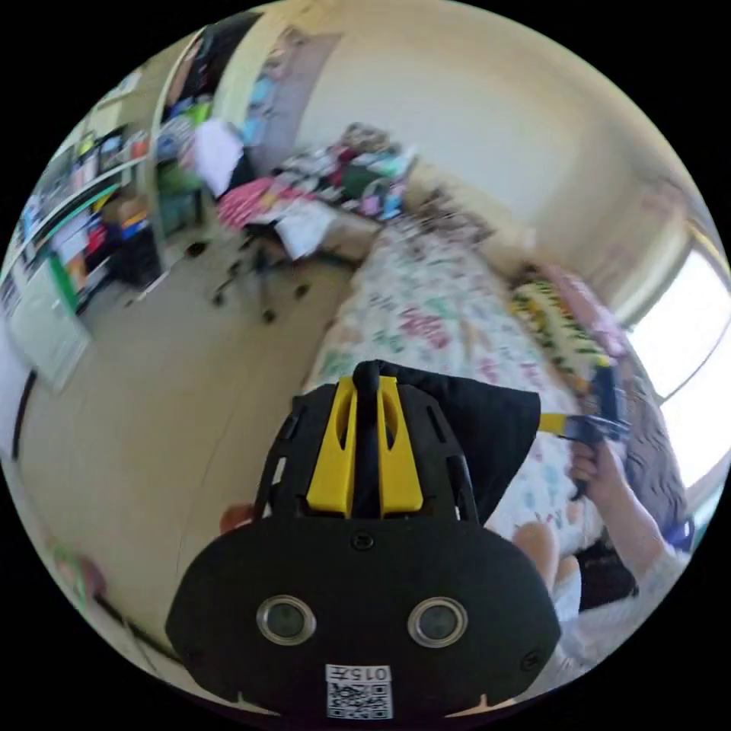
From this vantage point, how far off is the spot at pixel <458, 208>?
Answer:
4.1 feet
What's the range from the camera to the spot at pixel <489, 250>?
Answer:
4.9 feet
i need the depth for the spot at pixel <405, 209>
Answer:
4.6 feet
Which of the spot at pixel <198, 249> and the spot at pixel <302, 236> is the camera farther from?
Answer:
the spot at pixel <198, 249>
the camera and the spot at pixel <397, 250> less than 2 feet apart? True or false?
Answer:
false
